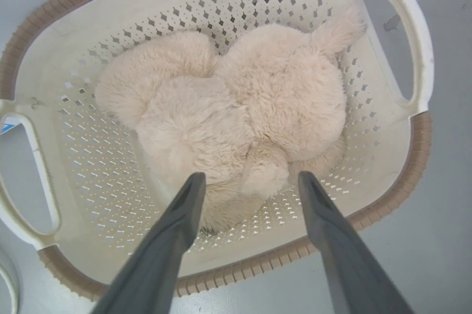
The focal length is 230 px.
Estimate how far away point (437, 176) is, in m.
0.305
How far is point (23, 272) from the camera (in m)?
0.332
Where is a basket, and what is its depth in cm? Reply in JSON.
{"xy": [100, 189], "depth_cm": 22.6}
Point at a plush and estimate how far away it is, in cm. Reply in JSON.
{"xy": [234, 118], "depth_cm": 19.5}
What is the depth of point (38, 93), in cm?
19.1
